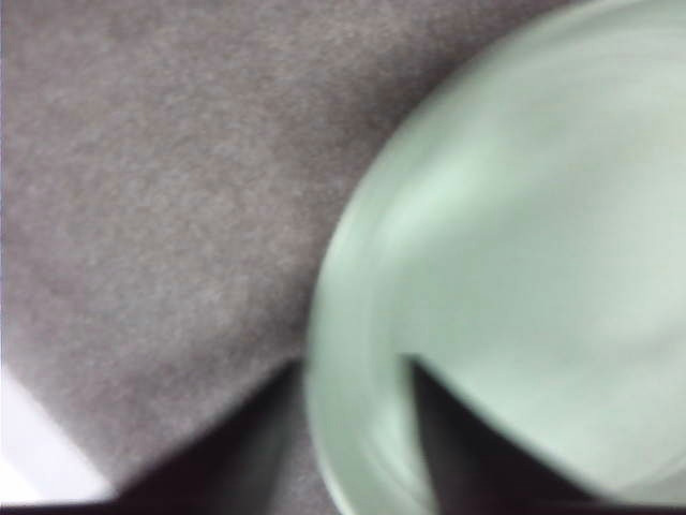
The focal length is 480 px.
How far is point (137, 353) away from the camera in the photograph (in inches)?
5.72

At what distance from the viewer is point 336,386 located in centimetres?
15.0

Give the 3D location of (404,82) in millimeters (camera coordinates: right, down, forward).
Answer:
(15, -50, 139)

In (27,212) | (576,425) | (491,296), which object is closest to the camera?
(27,212)

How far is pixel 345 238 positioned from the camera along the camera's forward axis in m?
0.14

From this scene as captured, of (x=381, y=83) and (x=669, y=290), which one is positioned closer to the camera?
(x=381, y=83)

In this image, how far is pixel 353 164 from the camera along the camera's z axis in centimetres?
14.2

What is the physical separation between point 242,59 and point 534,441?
16.0cm

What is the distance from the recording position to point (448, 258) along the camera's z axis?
0.14 meters

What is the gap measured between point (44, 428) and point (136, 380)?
0.03 m

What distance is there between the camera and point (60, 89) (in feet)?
0.41

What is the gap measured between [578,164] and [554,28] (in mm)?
40

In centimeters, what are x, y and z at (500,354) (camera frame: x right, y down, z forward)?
(4.9, 3.2, 16.0)

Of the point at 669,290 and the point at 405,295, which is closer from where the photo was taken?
the point at 405,295

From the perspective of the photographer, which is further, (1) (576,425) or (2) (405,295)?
(1) (576,425)

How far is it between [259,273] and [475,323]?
6.9cm

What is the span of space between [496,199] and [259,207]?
2.74 inches

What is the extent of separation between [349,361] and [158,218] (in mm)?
70

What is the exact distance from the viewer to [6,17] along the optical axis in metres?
0.12

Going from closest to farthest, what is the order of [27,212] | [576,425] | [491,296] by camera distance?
[27,212], [491,296], [576,425]

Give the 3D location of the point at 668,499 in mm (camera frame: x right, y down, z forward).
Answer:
(129, 99, 197)

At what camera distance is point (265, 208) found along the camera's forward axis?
0.14m

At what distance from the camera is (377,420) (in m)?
0.16
